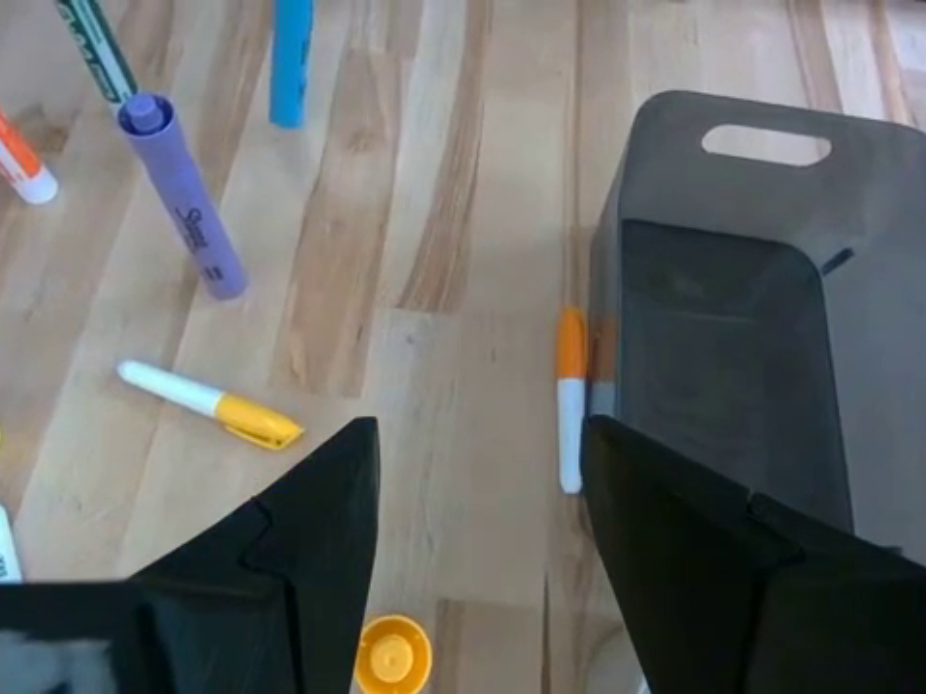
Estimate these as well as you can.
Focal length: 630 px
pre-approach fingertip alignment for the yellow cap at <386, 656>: left by 2.9 centimeters and down by 14.3 centimeters
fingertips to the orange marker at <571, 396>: 18.4 centimeters
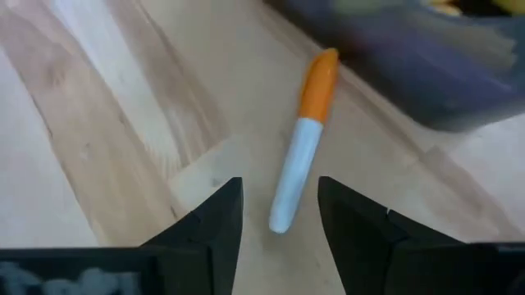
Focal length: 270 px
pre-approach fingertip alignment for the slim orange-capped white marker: right by 0.7 centimeters and up by 1.1 centimeters
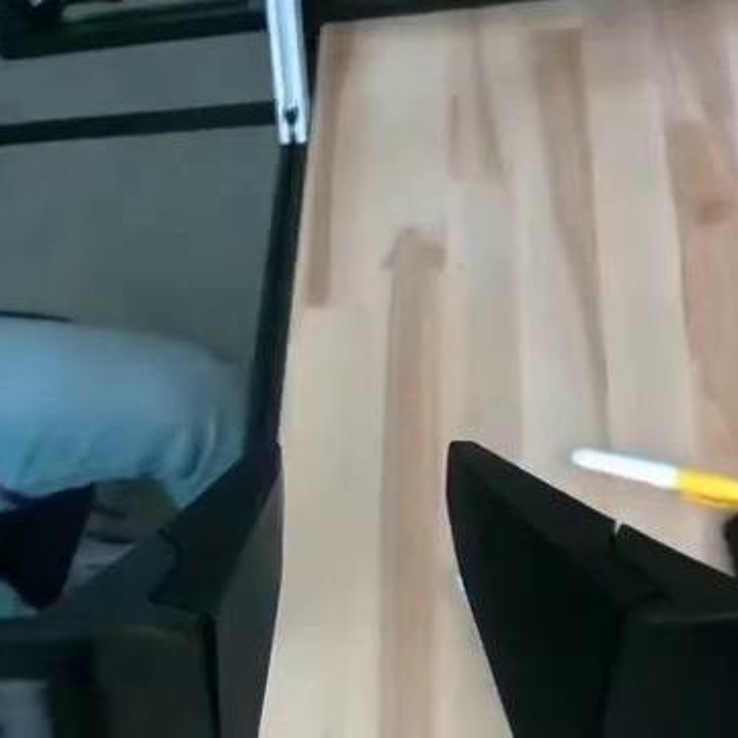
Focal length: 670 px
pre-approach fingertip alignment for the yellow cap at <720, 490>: right by 19.1 centimeters and down by 11.7 centimeters
